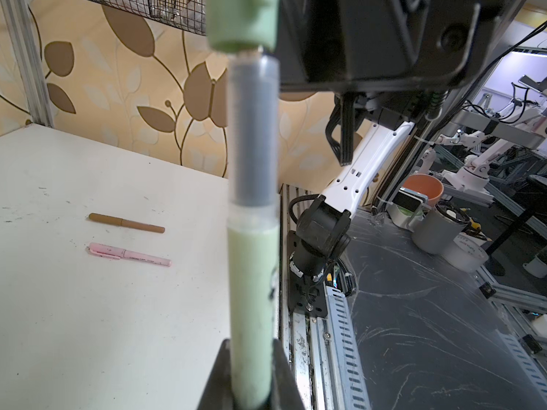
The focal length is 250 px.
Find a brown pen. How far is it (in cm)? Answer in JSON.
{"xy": [126, 224], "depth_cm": 47.3}
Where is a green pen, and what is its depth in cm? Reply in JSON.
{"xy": [253, 260], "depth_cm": 5.6}
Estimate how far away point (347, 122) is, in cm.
14.7
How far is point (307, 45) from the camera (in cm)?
9.0
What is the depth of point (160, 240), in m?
0.471
